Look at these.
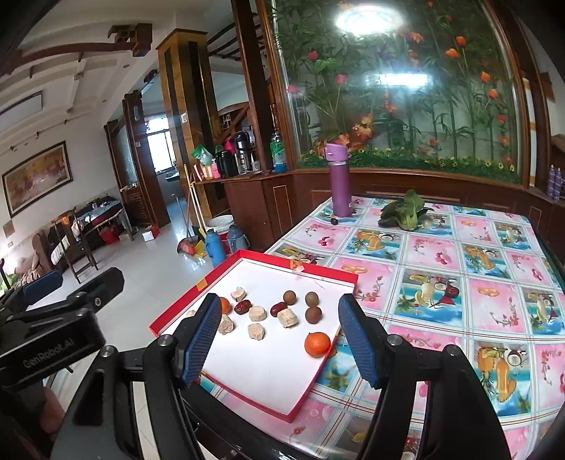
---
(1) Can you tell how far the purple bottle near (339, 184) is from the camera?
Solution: 24.2 inches
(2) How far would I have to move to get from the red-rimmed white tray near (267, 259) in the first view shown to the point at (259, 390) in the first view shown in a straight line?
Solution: 10.6 inches
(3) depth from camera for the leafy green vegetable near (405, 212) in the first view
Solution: 19.0 inches
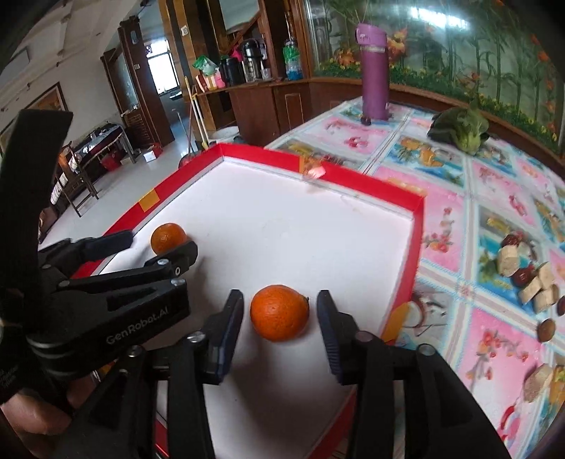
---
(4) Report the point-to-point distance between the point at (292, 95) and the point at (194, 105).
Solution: 39.0 inches
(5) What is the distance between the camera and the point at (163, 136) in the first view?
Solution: 171.9 inches
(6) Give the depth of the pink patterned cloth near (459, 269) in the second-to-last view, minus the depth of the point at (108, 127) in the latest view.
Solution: -87.8 inches
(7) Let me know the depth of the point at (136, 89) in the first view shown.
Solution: 92.9 inches
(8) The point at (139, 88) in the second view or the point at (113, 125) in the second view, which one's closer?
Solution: the point at (139, 88) in the second view
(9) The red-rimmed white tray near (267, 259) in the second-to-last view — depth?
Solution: 17.6 inches
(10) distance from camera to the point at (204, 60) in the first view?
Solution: 66.6 inches
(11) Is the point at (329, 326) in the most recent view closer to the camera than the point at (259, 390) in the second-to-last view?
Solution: yes
